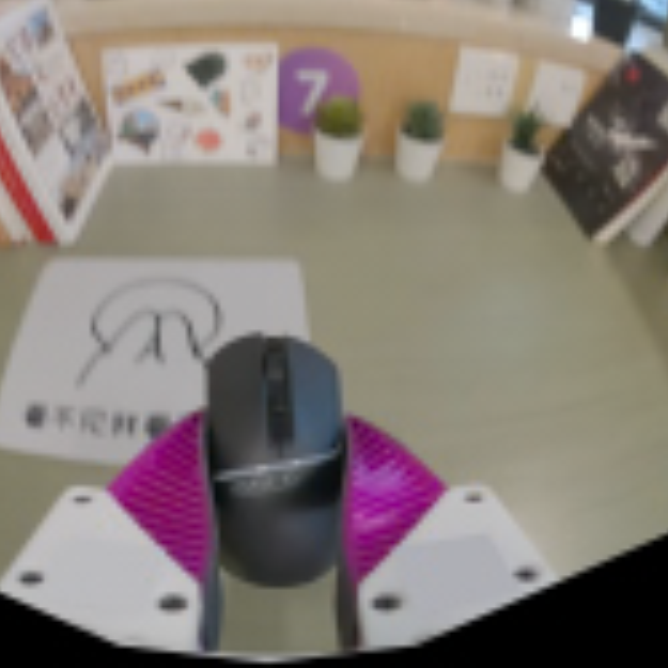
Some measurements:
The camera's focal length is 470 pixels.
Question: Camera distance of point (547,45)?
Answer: About 18.5in

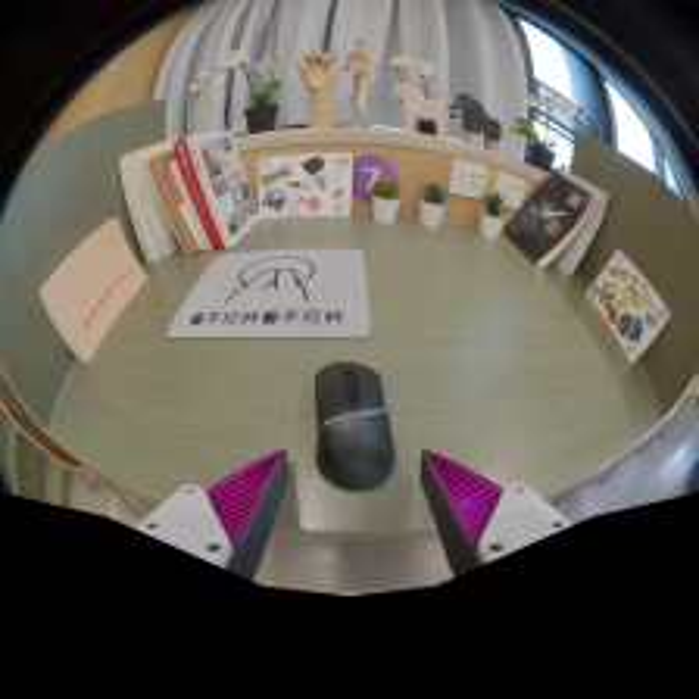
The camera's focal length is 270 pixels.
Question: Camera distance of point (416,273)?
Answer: About 15.5in

